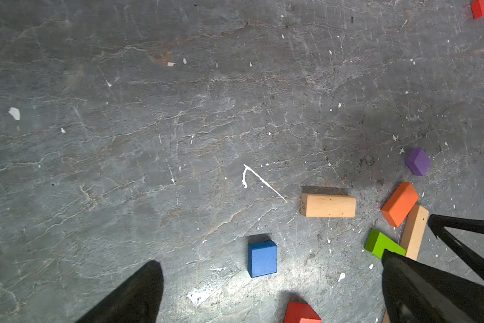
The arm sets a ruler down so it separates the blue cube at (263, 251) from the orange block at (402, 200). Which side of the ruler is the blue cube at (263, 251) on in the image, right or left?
left
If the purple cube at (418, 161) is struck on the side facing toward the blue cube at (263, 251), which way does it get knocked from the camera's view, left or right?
right
